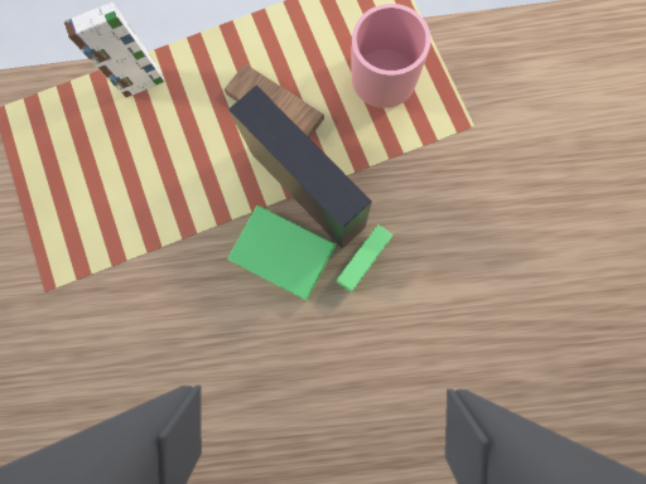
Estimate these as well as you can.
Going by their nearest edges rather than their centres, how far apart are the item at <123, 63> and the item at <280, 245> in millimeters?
183
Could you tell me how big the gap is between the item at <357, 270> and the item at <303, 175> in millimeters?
10
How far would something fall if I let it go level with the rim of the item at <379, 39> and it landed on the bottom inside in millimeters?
66
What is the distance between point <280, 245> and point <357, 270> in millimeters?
80
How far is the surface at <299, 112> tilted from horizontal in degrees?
0
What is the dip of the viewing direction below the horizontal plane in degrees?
80
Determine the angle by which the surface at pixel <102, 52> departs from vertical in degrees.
0
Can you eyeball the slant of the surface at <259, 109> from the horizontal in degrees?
0
